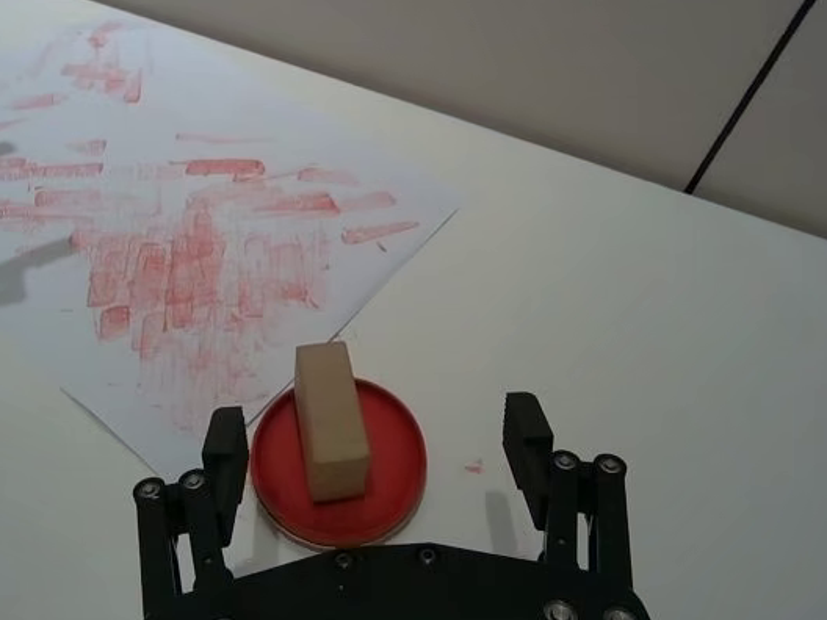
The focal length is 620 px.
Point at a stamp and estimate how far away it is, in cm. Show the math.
Location: (331, 418)
Endpoints: (318, 342), (343, 499)
Size in pixels = √((343 − 318)² + (499 − 342)²) = 159 px
Actual size ≈ 5.4 cm
Distance = focal length × actual size / size in pixels = 620 × 5.4 / 159 = 21.1 cm
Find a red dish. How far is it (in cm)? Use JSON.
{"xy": [395, 453], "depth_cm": 23.2}
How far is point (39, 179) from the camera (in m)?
0.322
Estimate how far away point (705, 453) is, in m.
0.253
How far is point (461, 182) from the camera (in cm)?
35.4
